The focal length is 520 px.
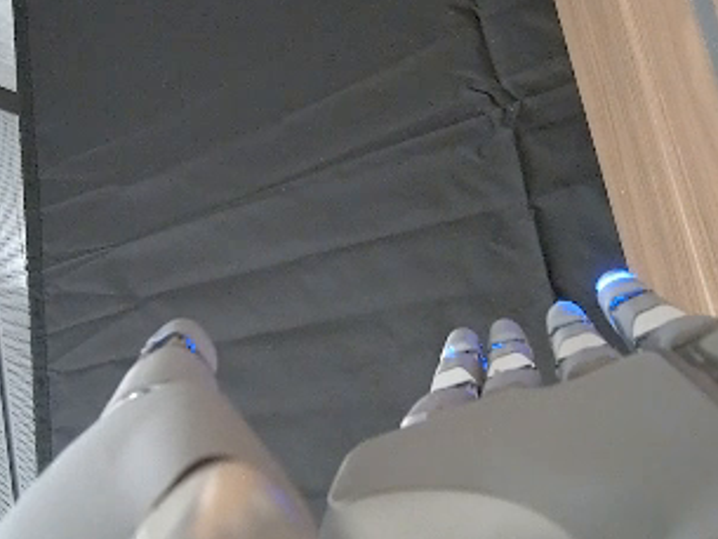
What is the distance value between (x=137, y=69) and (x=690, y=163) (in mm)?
796

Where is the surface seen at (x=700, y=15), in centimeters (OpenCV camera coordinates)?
(16.2, -11.1, 24.4)

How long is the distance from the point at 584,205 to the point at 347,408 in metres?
0.36

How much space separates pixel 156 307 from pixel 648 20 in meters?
0.69

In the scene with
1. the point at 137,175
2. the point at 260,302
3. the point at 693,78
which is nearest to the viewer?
the point at 693,78

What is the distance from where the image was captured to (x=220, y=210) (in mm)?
752

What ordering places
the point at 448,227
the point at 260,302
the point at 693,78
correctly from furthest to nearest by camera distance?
the point at 260,302, the point at 448,227, the point at 693,78

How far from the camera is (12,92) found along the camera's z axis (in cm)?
175.7

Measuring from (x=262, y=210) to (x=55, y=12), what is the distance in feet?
1.80

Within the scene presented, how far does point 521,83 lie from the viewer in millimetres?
604

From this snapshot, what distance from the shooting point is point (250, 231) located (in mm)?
733

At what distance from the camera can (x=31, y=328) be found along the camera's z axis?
0.84 meters

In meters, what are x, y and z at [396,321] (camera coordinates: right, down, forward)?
(0.047, 0.059, 0.656)

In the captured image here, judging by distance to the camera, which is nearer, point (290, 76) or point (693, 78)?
point (693, 78)

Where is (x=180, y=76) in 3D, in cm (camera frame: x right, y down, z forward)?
(-27.5, -27.3, 79.7)

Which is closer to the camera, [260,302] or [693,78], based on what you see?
[693,78]

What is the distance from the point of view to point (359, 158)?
2.236 feet

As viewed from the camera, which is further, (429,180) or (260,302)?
(260,302)

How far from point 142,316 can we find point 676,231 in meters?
0.69

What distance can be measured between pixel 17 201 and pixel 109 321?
118.3 centimetres

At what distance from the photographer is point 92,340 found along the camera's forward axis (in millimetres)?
797

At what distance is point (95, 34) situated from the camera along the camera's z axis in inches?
34.15

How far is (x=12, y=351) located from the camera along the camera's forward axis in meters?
1.57
